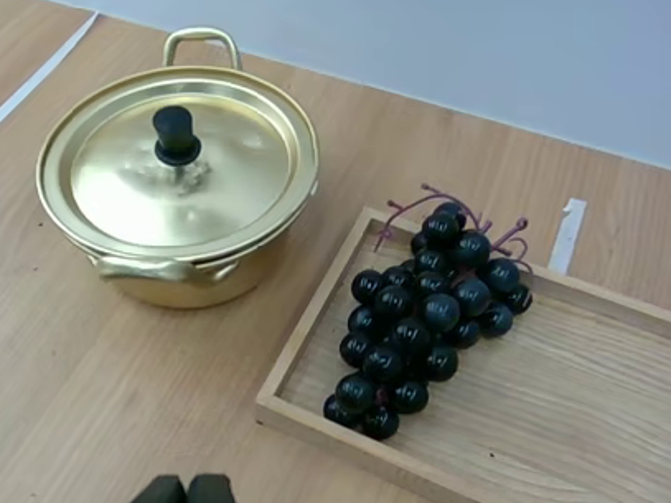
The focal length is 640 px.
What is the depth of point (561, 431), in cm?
35.4
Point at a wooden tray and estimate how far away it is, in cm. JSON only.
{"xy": [610, 432], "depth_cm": 35.2}
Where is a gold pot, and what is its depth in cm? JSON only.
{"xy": [178, 175], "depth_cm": 37.7}
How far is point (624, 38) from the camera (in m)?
0.412
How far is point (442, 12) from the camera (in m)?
0.454
